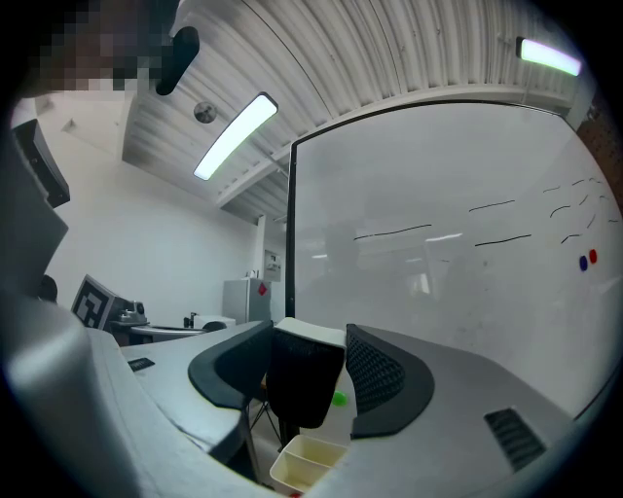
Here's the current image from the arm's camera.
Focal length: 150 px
(1) What's the distance to pixel <322, 298> from the camera position, in metres? Roughly is fine.
Solution: 0.24 m
(2) Need depth of pixel <349, 142> from the camera. In metres, please. Roughly is fine.
Solution: 0.31 m
(3) How far back from the lens is pixel <217, 302>, in metres? Roughly is fine.
Solution: 2.00 m
(4) If I drew a straight line from pixel <217, 302> to pixel <225, 265>, how long would it be, in metres? Roughly is fine.
Solution: 0.62 m
(5) I want to know how far pixel <225, 265> is from the camera. In metres, please. Roughly is fine.
Solution: 2.26 m
